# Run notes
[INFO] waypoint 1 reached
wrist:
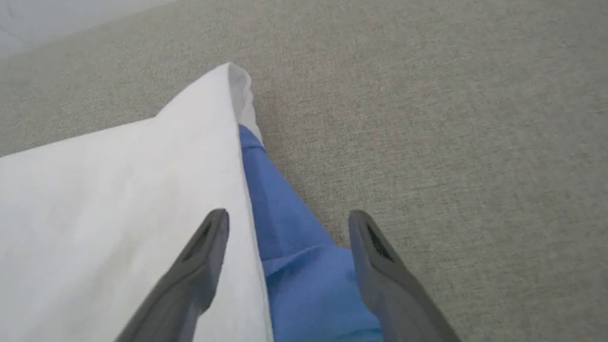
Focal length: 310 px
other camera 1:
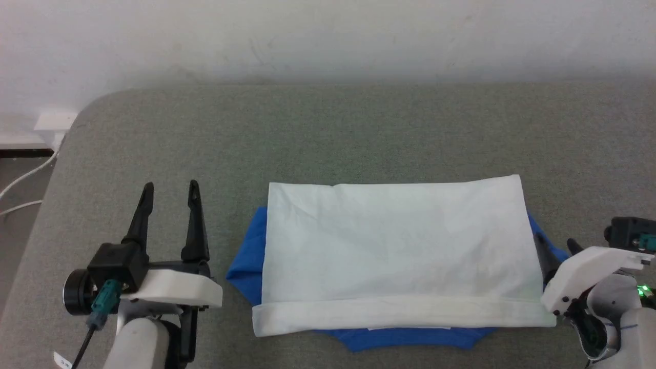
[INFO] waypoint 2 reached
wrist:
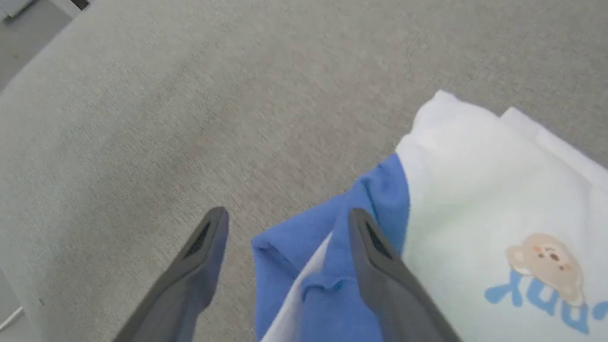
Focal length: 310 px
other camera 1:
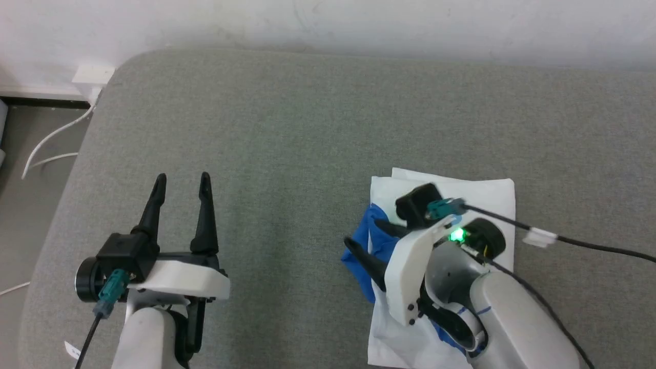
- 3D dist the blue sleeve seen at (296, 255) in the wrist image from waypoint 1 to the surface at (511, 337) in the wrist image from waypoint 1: 0.086 metres
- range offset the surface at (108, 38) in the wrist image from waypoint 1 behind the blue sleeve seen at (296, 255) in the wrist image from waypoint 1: 0.154 metres
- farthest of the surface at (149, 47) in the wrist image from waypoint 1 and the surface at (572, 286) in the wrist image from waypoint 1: The surface at (149, 47) in the wrist image from waypoint 1
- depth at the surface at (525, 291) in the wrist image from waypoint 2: 0.135 metres
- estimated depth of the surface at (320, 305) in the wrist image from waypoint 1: 0.115 metres
